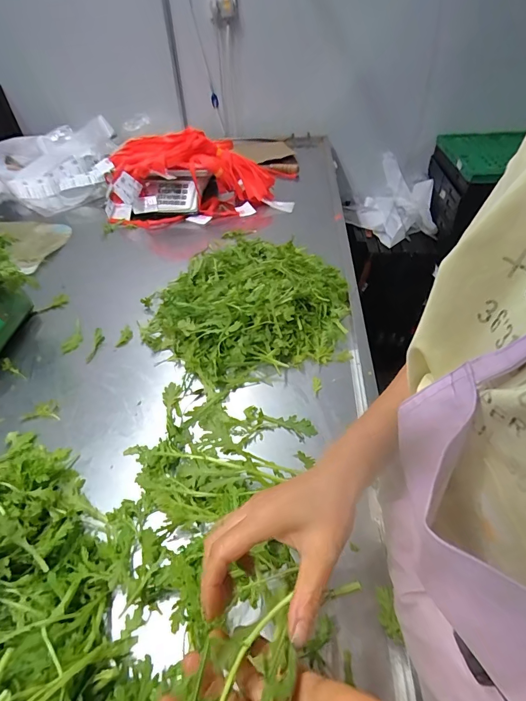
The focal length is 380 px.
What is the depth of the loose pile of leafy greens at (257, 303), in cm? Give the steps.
Edges: (143, 303), (349, 303)
Physical size ≈ 36.9 cm
Size in the image = 349 - 143 = 206 px
Depth = focal length * physical size / size in the image = 380 * 36.9 / 206 = 68.1 cm
